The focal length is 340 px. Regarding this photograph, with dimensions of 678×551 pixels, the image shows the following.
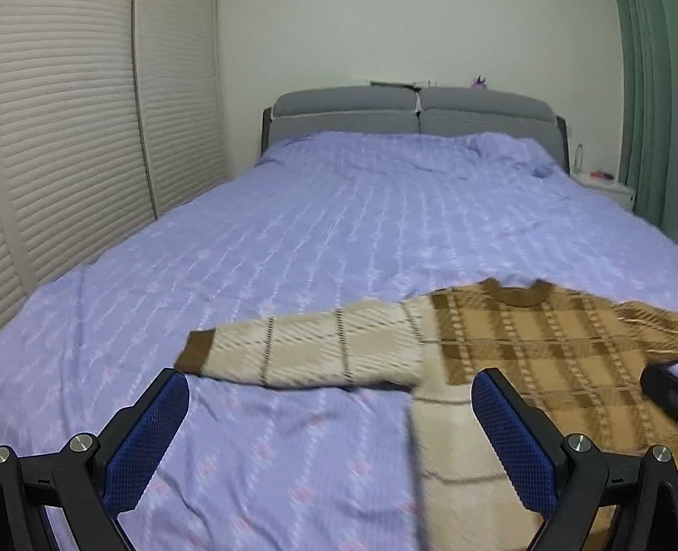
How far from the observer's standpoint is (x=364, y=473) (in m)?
0.288

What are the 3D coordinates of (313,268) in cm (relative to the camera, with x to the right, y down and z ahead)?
(-4.4, -1.3, 59.7)

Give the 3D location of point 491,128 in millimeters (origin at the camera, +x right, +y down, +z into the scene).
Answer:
(862, -817, 1665)

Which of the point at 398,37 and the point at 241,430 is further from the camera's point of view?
the point at 398,37

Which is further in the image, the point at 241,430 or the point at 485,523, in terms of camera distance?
the point at 241,430

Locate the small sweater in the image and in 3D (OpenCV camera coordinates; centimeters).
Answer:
[517,356], at (22.5, 10.2, 38.3)

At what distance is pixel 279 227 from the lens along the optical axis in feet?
2.596

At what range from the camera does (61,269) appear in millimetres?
1043

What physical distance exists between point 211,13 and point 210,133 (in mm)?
936

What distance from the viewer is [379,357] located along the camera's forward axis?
397 millimetres

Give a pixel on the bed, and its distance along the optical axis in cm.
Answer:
[334, 206], 89.9 cm

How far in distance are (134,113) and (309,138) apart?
0.947 metres

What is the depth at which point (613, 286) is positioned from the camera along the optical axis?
0.487 m

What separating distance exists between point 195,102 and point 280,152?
795 mm

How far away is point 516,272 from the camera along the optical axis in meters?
0.533

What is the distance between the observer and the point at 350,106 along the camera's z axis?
5.987ft

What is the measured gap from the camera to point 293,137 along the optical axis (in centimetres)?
182.3

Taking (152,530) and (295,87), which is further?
(295,87)

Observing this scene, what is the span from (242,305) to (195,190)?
1.757 m
